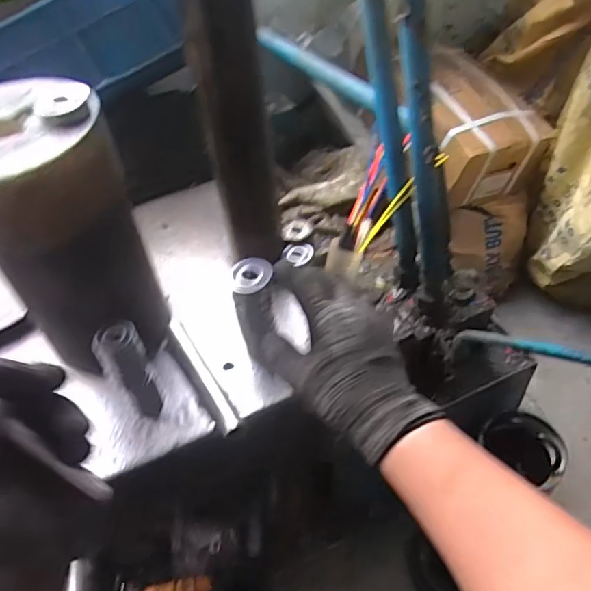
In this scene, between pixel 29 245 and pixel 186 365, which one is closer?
pixel 29 245

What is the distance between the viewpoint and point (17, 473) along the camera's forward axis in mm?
285

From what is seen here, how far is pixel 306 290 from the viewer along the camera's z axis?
1.422 feet

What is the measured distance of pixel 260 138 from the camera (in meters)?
0.53

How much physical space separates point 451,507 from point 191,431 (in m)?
0.26

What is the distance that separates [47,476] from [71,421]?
0.104ft

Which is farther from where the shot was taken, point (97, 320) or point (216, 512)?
point (216, 512)

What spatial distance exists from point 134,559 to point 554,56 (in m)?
1.18

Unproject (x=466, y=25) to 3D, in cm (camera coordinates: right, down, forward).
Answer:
(40.9, -64.6, 129.2)

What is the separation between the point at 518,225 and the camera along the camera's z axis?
3.582ft

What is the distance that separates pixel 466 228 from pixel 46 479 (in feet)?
3.09

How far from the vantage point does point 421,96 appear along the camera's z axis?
0.51m

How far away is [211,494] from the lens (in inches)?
32.02

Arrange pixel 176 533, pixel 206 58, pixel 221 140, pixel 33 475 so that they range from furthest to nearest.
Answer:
pixel 176 533 > pixel 221 140 > pixel 206 58 > pixel 33 475

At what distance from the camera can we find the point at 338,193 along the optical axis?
803 mm

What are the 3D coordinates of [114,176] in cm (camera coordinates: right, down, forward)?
(-15.5, -10.3, 46.4)

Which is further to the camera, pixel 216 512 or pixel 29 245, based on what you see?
pixel 216 512

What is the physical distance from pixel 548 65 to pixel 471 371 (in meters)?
0.69

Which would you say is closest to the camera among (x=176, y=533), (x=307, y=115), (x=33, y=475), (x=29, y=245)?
(x=33, y=475)

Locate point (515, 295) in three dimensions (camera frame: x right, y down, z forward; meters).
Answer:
(0.479, 0.001, 1.175)

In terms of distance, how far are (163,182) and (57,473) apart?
602 millimetres

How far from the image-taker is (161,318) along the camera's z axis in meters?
0.60

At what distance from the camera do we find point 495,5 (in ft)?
4.15
